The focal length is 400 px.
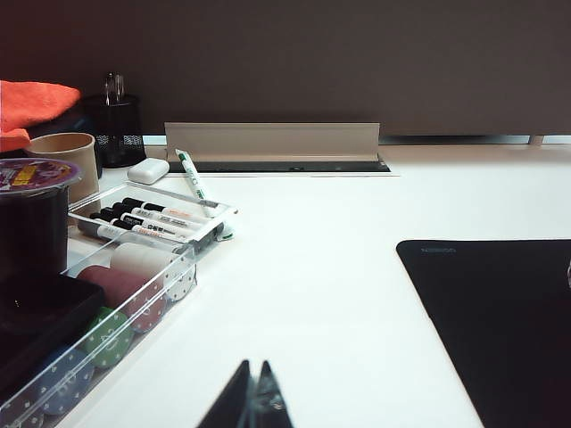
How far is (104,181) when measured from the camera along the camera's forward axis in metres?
0.601

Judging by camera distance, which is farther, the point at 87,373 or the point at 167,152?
the point at 167,152

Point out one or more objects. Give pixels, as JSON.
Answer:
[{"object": "mesh pen holder", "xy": [115, 115]}]

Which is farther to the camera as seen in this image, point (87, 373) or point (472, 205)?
point (472, 205)

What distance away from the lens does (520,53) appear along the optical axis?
2.244ft

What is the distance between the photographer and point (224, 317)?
34.0 cm

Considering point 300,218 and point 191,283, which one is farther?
point 300,218

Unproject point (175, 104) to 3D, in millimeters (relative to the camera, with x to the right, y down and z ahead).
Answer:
(-204, -191, 703)

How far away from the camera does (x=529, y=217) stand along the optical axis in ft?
1.670

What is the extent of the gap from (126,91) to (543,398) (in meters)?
0.696

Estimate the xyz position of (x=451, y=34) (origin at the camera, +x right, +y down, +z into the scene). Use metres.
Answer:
(0.258, -0.296, 0.666)

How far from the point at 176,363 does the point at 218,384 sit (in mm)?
39

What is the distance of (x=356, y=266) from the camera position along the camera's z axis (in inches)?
16.08

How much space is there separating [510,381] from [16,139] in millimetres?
508

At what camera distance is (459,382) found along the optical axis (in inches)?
11.16

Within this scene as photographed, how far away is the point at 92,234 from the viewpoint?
1.462ft

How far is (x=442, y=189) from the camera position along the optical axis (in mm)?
582

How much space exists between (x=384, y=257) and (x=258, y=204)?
19.0cm
